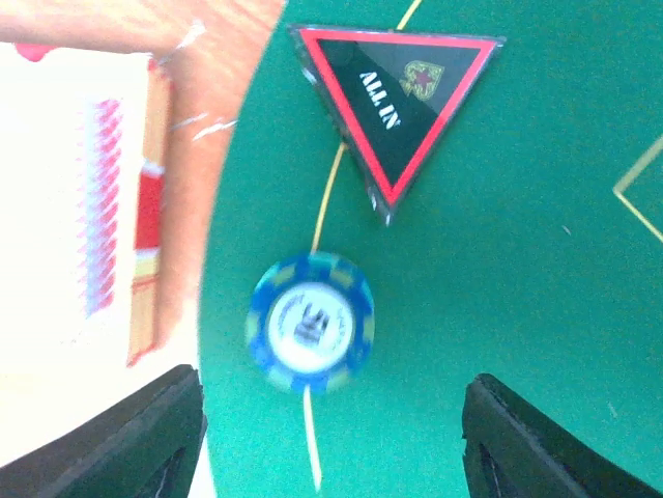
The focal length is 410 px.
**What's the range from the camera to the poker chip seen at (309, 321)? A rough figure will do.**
Estimated at 13 centimetres.

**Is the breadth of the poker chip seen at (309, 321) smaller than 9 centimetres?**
Yes

